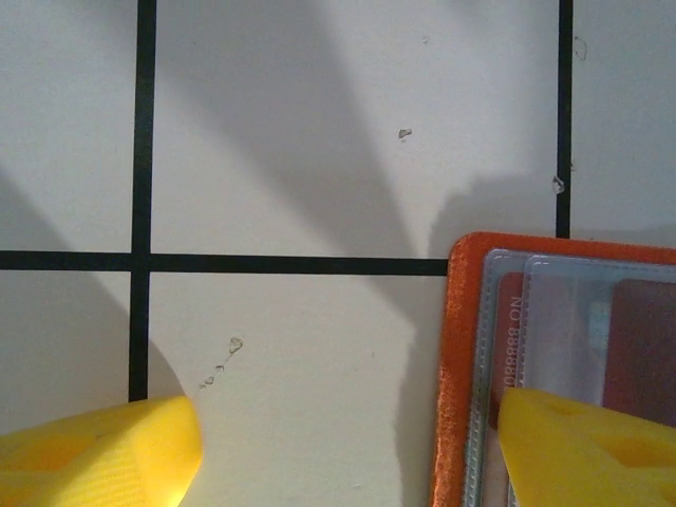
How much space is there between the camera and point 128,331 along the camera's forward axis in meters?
0.089

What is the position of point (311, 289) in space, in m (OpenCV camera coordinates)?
(-0.006, 0.008, 0.095)

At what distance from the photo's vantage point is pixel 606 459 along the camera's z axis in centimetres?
6.1

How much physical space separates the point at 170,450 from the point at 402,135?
0.278ft

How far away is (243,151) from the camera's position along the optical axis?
0.093 m

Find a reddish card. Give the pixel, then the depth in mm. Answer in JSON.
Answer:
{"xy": [510, 354], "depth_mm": 95}

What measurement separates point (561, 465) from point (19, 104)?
0.408 feet

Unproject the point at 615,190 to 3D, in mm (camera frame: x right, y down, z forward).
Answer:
(71, -17, 106)

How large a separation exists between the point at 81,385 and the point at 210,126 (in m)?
0.062

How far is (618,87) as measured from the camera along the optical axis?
10.6 centimetres

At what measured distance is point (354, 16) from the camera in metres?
0.096

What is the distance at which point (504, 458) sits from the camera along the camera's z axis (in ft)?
0.320

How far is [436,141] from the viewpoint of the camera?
0.099 metres

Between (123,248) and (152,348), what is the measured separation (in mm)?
22

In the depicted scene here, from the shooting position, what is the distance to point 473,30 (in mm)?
100

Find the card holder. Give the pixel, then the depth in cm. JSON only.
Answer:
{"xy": [462, 359], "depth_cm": 9.7}
